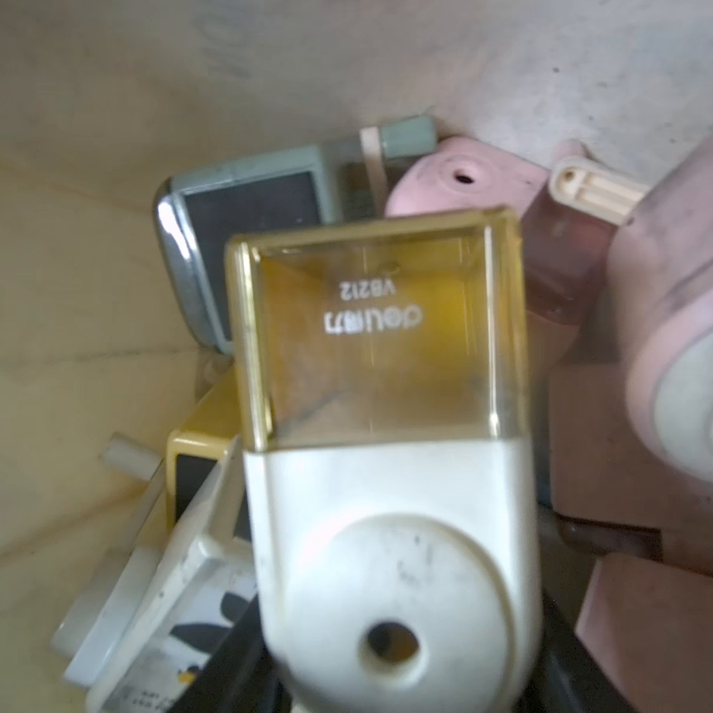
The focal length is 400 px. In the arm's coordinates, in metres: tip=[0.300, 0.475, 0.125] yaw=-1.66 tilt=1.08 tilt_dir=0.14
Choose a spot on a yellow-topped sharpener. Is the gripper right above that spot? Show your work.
Yellow-topped sharpener: pixel (383, 432)
Going straight down, the gripper lands at: (397, 583)
Error right in the picture ≈ 0.018 m, ignoring height (the point only appears left of the landing spot because of the viewpoint)
Error up in the picture ≈ 0.015 m
Picture right, in the arm's axes = (cos(yaw), sin(yaw)) = (cos(-1.66), sin(-1.66)) = (-0.089, -0.996)
Picture up, in the arm's axes = (-sin(yaw), cos(yaw)) = (0.996, -0.089)
Move = error right · picture right + error up · picture up = 0.018 · (-0.089, -0.996) + 0.015 · (0.996, -0.089) = (0.013, -0.019) m
Goal = tip + move = (0.300, 0.475) + (0.013, -0.019) = (0.313, 0.456) m
Distance to move = √(0.013² + (-0.019)²) = 0.023 m
Lined up (within 0.02 m)? 0.023 ≥ 0.02, so no
